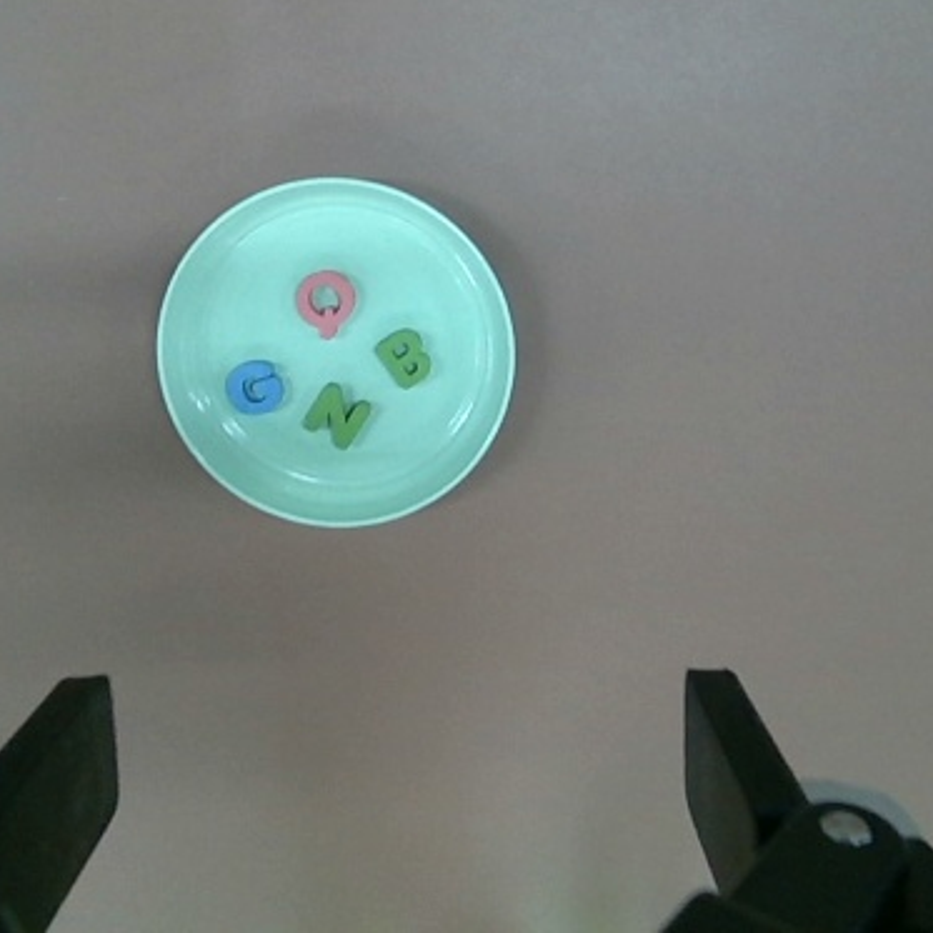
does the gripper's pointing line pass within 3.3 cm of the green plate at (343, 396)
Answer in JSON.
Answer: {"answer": false}
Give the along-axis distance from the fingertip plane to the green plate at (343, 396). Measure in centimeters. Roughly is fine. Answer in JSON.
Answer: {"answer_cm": 40}
